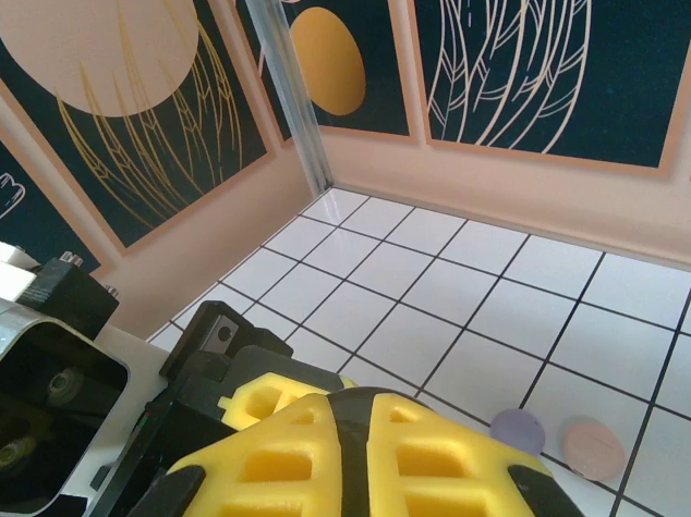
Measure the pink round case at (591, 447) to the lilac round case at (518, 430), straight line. 2.4 in
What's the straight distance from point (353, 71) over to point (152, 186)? 14.7 in
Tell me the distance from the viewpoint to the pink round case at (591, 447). 14.8 in
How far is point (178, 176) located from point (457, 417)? 21.8 in
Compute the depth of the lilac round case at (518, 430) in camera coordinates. 15.9 in
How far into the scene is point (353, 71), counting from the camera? 27.8 in
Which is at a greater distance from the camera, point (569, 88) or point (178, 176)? point (178, 176)
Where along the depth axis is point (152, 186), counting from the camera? 26.6 in
